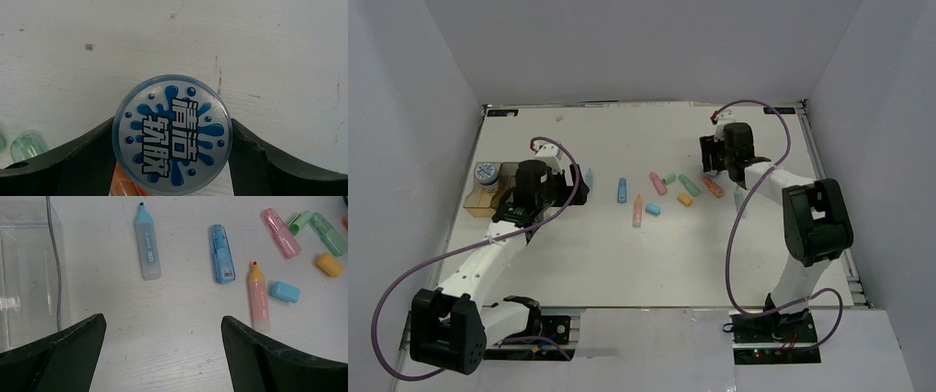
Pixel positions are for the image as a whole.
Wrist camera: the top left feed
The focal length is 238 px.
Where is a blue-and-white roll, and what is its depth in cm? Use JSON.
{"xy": [171, 112], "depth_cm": 12.0}
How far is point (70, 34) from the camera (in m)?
0.192
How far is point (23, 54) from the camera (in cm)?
18.9
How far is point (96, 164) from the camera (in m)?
0.104
